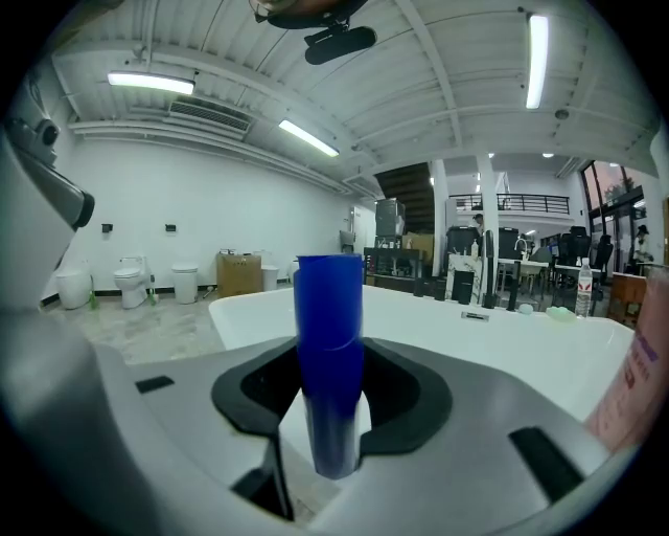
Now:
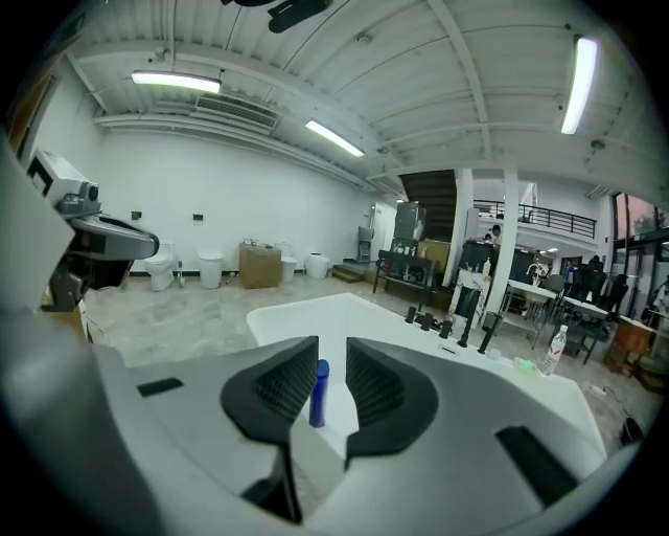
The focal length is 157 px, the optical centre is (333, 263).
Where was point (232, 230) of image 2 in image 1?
[207, 241]
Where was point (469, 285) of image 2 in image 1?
[462, 268]
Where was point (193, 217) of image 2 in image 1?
[166, 227]
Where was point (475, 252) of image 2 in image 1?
[460, 238]
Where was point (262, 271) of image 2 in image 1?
[242, 281]
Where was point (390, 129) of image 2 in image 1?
[363, 126]
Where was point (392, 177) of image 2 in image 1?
[368, 177]
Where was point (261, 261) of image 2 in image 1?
[240, 269]
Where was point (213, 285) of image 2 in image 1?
[189, 299]
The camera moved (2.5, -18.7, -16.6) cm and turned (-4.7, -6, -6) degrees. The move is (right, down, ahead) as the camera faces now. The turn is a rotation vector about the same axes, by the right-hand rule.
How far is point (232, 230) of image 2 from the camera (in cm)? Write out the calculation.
In image 1: (207, 241)
Lens distortion: too large to triangulate
Depth: about 268.0 cm
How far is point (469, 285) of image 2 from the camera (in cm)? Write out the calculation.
In image 1: (462, 268)
Lens distortion: too large to triangulate
Depth: about 177.2 cm
